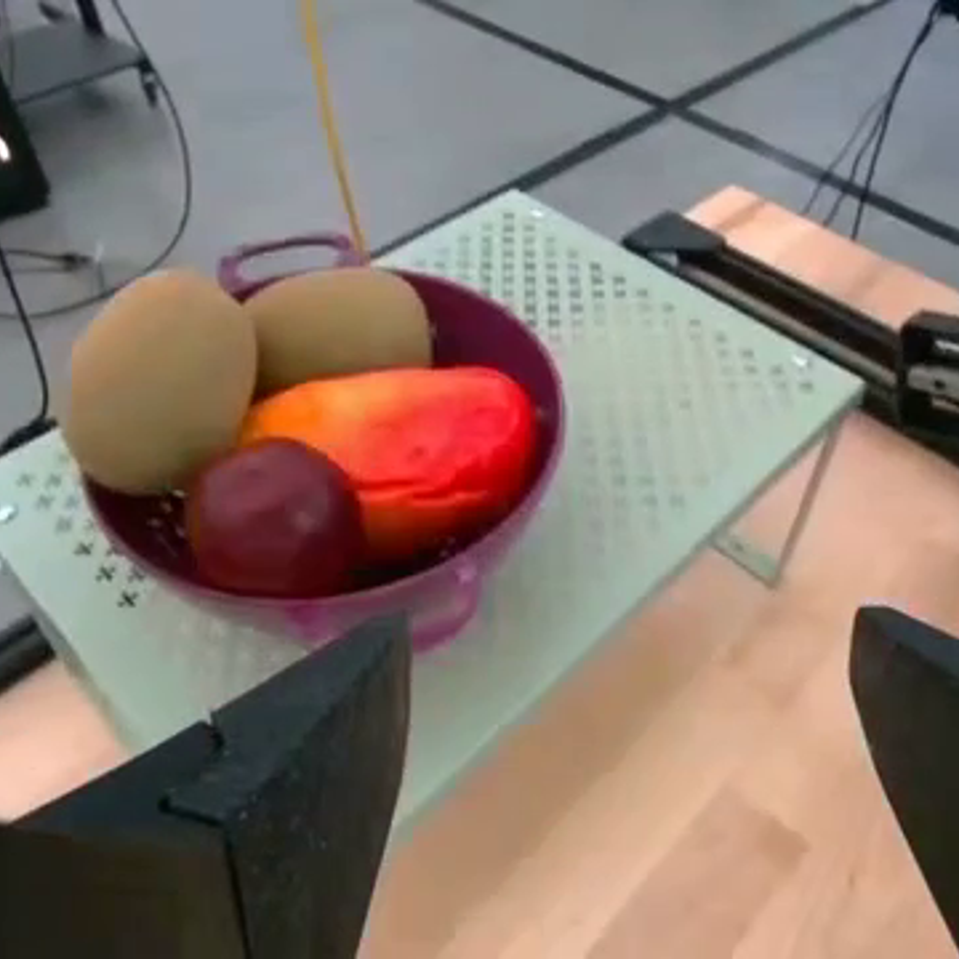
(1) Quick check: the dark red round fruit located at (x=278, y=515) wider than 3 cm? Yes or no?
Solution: yes
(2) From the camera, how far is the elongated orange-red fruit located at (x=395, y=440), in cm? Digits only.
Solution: 26.6
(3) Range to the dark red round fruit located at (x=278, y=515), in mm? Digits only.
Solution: 225
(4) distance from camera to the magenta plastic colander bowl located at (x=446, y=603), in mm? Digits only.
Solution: 247
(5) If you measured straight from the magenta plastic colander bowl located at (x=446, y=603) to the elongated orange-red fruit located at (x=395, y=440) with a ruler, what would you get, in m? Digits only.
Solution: 0.054
